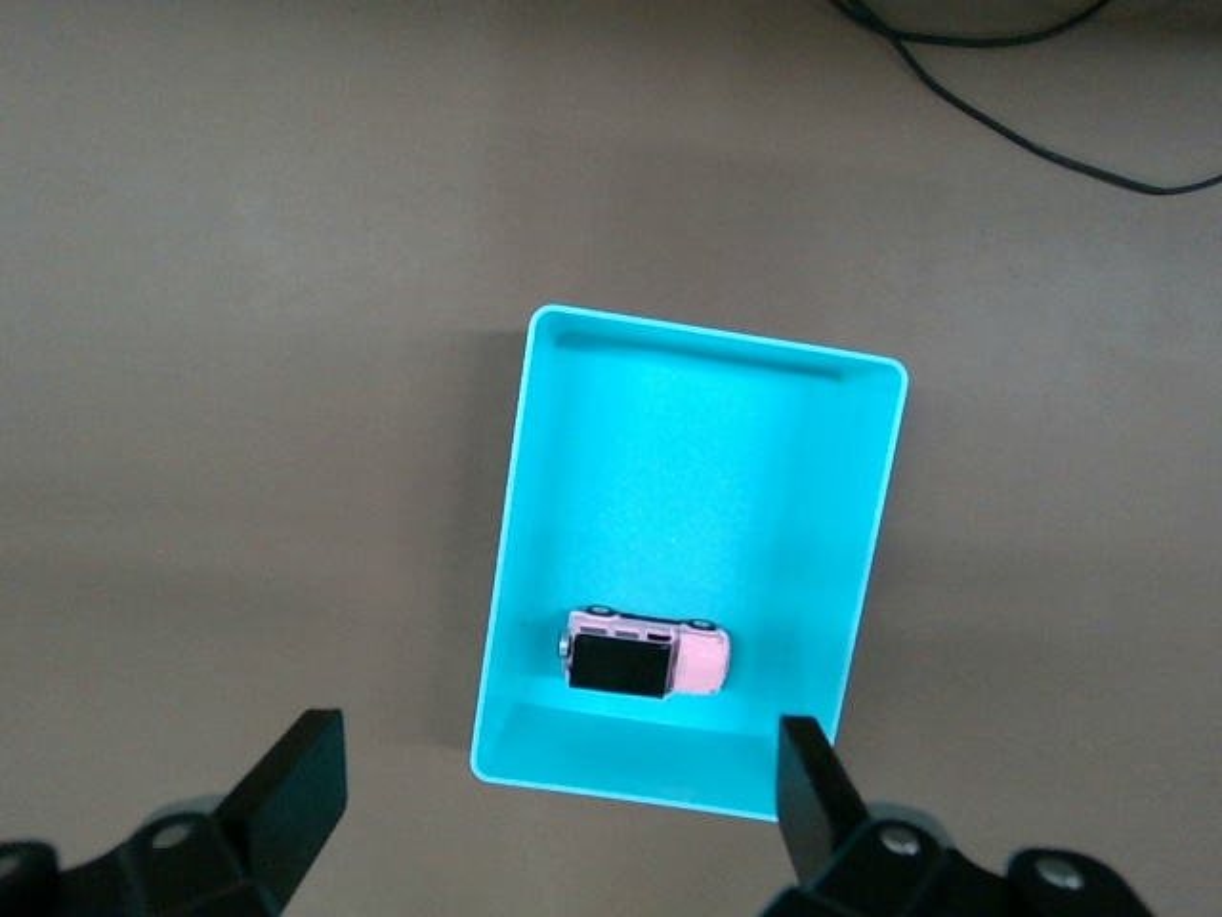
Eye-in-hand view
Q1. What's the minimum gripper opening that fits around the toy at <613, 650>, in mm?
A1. 57 millimetres

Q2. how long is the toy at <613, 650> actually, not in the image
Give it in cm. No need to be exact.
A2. 13 centimetres

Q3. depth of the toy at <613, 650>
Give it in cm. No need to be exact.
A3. 54 centimetres

